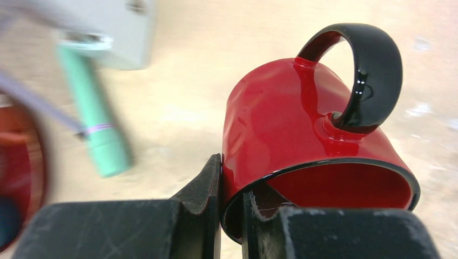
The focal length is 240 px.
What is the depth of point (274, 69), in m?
0.130
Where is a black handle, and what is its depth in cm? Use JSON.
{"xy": [376, 91], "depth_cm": 7.6}
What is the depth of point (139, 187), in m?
0.336
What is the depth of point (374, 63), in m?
0.075
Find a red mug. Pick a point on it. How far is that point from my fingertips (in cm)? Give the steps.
Where the fingertips would meet: at (230, 174), depth ≈ 14.8 cm
Red mug: at (305, 142), depth ≈ 9.1 cm
Ahead = object depth - fingertip depth = 9.1 - 14.8 = -5.7 cm
Right of the fingertips ≈ 3.0 cm
Down from the fingertips ≈ -2.2 cm
Total distance = √(ahead² + right² + down²) = √((-5.7)² + 3.0² + (-2.2)²) = 6.8 cm
